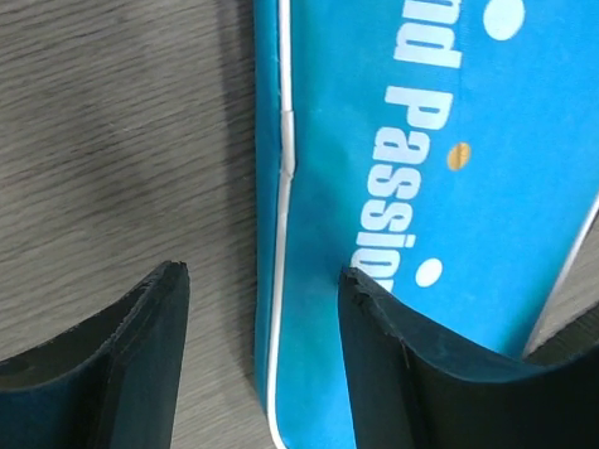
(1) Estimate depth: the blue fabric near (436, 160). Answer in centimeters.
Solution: 14.2cm from the camera.
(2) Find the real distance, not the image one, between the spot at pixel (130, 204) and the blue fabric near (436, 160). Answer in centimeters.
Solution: Estimated: 9.3cm.
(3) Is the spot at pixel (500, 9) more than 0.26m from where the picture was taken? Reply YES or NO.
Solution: NO
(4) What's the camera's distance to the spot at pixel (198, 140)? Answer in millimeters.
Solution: The camera is 152mm from the spot at pixel (198, 140).
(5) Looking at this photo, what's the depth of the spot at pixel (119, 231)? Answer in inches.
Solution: Somewhere near 6.1in.
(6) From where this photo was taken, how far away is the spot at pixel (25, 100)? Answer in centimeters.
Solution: Somewhere near 12.9cm.
